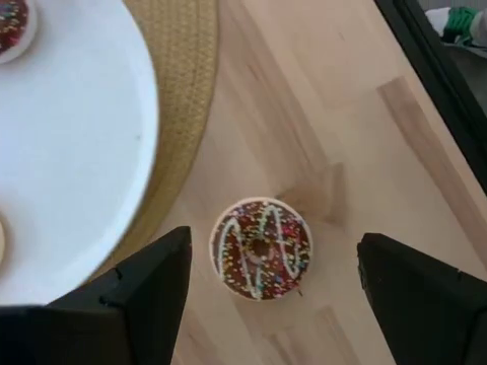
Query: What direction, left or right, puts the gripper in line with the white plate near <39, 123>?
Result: Left, I think.
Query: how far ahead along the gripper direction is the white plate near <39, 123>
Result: Approx. 0.065 metres.
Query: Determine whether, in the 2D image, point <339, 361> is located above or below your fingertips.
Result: In the 2D image, point <339, 361> is below the fingertips.
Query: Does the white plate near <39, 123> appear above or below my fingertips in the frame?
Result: The white plate near <39, 123> appears above the fingertips in the frame.
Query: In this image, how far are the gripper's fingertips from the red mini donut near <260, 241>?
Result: Estimated at 0.047 metres.
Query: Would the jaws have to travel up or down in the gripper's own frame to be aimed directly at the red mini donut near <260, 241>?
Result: The gripper should go down.
